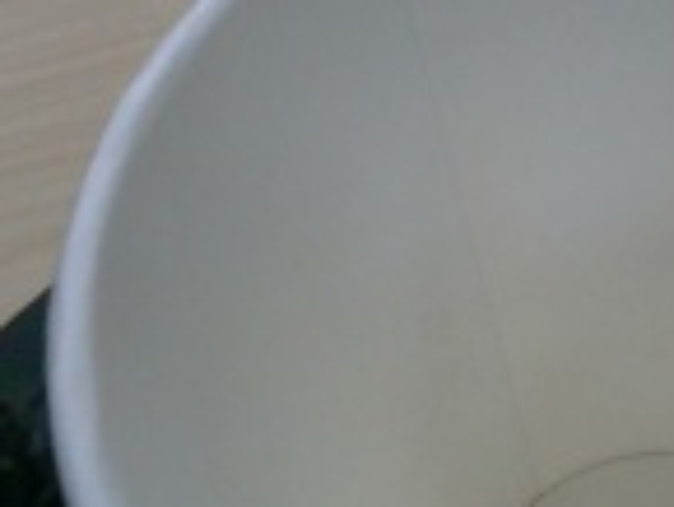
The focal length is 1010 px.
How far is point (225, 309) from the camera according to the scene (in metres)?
0.089

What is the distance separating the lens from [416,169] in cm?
10.8

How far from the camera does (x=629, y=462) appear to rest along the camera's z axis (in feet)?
0.532

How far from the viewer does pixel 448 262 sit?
0.395ft

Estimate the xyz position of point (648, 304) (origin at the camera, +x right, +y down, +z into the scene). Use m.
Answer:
(0.044, 0.007, 0.137)

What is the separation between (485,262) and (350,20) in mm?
42

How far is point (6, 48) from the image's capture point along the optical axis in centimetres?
32.9

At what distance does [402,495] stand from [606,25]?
0.060 metres

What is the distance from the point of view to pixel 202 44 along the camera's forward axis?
8.5cm

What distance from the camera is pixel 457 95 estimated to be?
107 millimetres

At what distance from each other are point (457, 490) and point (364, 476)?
35mm

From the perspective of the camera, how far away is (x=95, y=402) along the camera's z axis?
6.9 centimetres

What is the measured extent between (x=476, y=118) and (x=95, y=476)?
60 mm

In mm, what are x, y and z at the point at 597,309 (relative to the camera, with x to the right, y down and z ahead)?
(36, 8, 138)

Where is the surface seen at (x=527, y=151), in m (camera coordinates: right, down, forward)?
(0.022, -0.012, 0.116)

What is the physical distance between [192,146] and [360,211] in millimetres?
23

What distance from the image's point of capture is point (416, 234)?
0.113 meters
